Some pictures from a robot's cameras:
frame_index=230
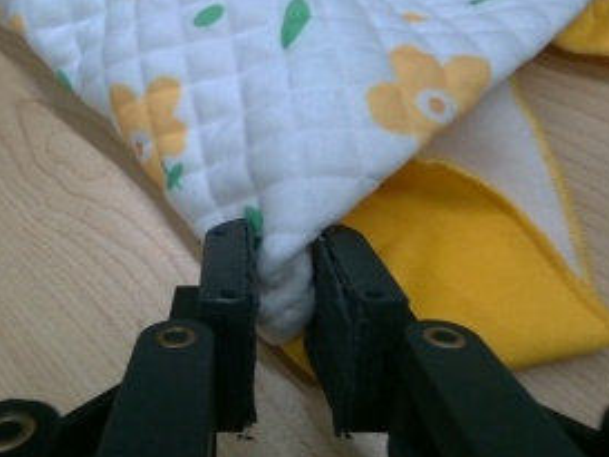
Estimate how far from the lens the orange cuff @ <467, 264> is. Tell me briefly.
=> Around 10.3 centimetres.
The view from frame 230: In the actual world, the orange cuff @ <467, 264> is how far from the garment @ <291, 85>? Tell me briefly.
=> roughly 5.0 centimetres
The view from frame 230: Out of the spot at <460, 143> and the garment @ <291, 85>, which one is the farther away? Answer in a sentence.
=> The more distant is the spot at <460, 143>.
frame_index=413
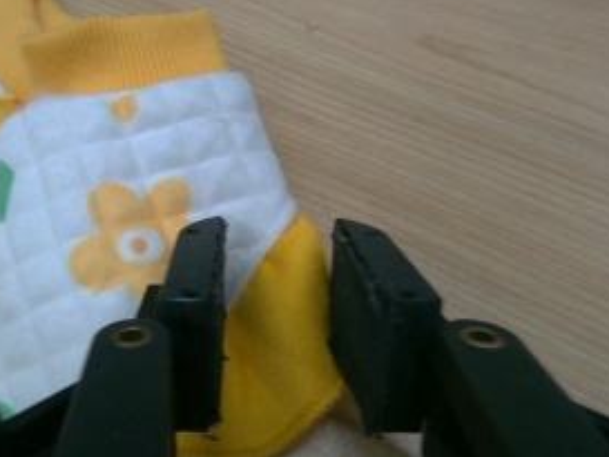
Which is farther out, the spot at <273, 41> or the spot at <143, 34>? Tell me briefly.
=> The spot at <273, 41>, by depth.
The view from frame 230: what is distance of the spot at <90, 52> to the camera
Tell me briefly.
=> Somewhere near 11.6 centimetres.
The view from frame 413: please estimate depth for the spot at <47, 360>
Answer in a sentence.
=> That's 9.5 centimetres.
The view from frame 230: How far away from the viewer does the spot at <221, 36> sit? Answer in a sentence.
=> Its depth is about 9.9 centimetres.
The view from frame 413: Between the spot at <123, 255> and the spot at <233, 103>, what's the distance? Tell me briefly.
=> Best guess: 4.6 centimetres.
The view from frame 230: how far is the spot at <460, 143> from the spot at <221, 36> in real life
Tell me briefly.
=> Somewhere around 7.5 centimetres.
